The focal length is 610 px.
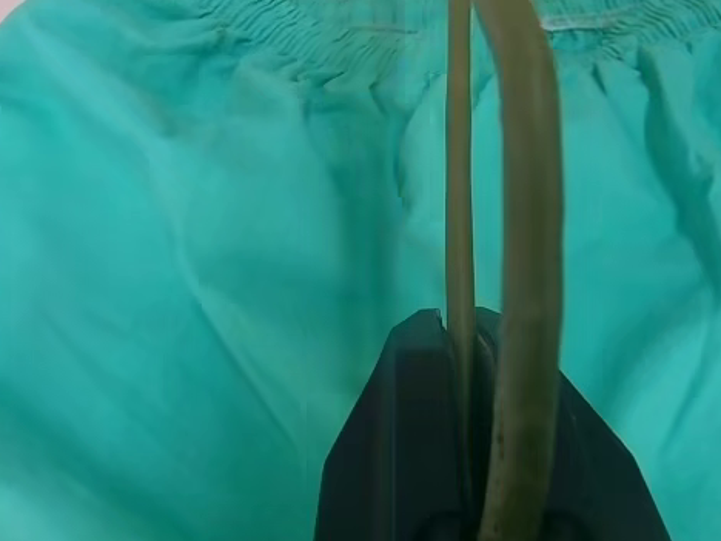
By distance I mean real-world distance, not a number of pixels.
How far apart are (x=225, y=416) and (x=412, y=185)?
86 mm

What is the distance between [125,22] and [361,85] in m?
0.090

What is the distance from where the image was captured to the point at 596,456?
6.2 cm

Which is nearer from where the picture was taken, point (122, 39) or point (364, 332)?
point (364, 332)

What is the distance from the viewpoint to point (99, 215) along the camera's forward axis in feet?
0.654

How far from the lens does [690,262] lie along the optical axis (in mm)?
163

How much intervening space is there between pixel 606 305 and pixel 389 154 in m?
0.081

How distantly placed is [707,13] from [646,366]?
13.0cm

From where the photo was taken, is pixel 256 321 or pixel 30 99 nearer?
pixel 256 321

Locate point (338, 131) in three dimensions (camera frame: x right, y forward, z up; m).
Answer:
(-0.007, 0.197, 0.045)

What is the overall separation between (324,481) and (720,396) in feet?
0.422

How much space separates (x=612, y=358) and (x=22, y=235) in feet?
0.604

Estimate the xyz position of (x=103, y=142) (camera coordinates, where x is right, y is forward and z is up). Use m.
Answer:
(-0.084, 0.206, 0.042)

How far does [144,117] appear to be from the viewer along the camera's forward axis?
0.645ft

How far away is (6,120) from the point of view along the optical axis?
21.9 centimetres

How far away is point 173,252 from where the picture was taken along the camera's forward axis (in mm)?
187

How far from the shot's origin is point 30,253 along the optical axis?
199mm

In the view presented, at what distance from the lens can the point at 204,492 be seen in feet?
0.529

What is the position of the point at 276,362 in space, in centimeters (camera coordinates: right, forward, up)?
(-2.3, 16.9, -2.5)

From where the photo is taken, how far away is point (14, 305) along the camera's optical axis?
19.3 cm
